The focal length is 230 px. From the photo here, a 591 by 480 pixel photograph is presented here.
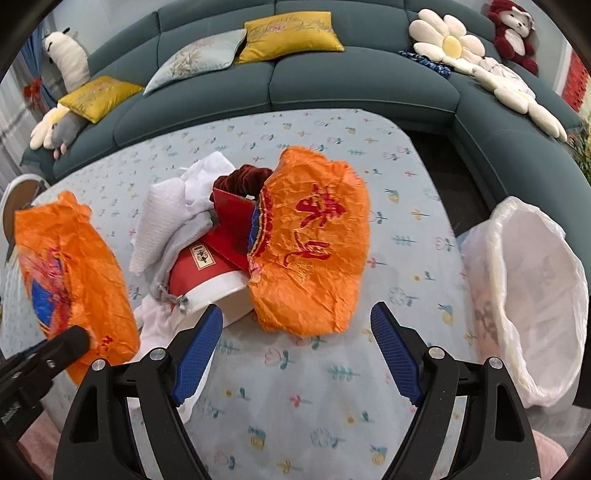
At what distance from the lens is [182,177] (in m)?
0.251

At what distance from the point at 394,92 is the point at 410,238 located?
2.168 ft

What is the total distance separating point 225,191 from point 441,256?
8.28 inches

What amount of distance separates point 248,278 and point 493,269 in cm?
21.3

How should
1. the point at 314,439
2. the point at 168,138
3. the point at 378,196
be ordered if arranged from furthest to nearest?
the point at 168,138 → the point at 378,196 → the point at 314,439

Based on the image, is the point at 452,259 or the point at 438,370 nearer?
the point at 438,370

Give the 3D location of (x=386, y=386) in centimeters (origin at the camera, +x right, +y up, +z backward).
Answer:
(7.0, -10.8, -14.5)

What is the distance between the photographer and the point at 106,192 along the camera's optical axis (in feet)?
0.994

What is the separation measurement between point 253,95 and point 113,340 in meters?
0.760

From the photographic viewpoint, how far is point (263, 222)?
0.468 feet

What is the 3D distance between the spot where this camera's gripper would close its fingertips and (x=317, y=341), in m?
0.056

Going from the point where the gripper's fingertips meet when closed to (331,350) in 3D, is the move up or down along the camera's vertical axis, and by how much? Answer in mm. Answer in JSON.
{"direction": "down", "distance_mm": 43}

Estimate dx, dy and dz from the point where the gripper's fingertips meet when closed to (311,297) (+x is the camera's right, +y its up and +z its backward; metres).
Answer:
(0.009, 0.001, -0.034)

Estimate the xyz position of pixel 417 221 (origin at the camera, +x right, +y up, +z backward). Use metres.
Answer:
(0.126, 0.028, -0.214)

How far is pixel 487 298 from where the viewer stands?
149 mm

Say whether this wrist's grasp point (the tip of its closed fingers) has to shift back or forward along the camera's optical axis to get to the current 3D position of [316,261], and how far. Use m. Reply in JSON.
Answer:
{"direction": "forward", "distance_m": 0.038}

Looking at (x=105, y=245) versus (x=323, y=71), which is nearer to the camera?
(x=105, y=245)

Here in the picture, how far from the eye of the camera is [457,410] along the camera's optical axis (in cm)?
12.1

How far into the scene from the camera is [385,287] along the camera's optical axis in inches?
7.30

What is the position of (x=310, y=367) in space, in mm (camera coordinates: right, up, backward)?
(10, -92, -160)

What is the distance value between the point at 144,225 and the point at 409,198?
0.267 m

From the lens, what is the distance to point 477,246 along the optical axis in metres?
0.195

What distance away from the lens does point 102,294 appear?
0.385 feet

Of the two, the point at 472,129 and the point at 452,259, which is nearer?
the point at 452,259

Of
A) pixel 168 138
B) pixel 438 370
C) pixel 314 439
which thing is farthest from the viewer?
pixel 168 138

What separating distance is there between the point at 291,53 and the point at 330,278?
925 millimetres

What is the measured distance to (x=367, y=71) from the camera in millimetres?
566
